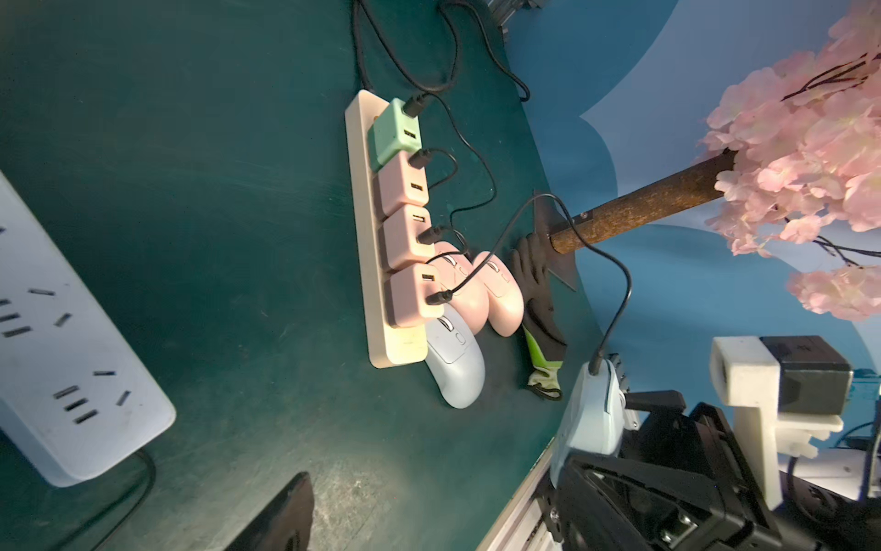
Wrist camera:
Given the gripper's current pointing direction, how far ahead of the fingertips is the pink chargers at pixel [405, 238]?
16.5 centimetres
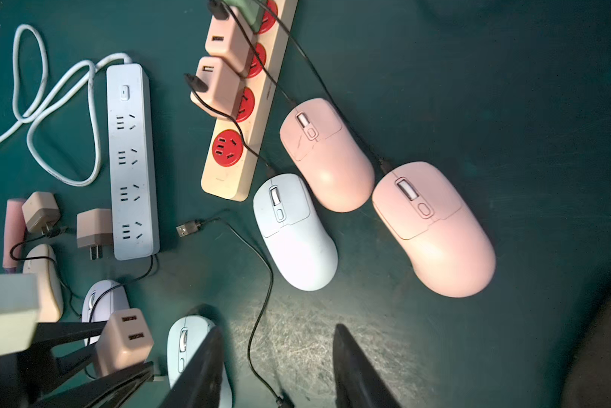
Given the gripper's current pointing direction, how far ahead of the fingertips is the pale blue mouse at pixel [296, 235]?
13.3 centimetres
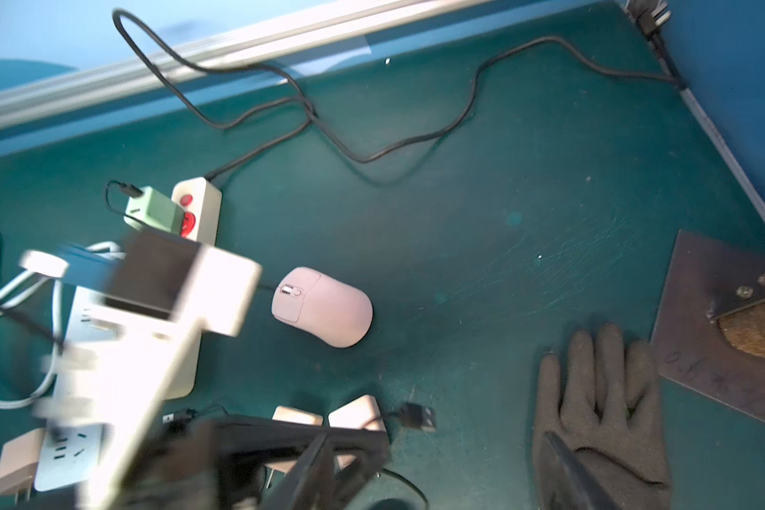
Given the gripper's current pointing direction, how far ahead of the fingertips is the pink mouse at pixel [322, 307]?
21.8 centimetres
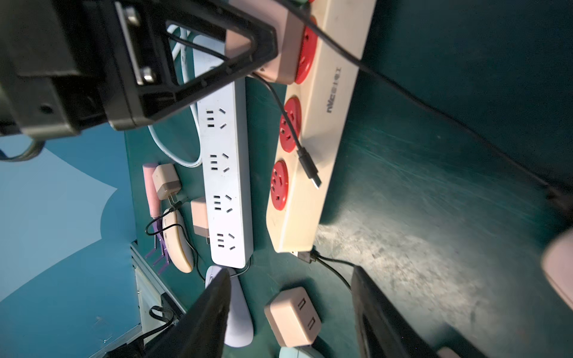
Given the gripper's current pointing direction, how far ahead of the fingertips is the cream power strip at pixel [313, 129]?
6.1 centimetres
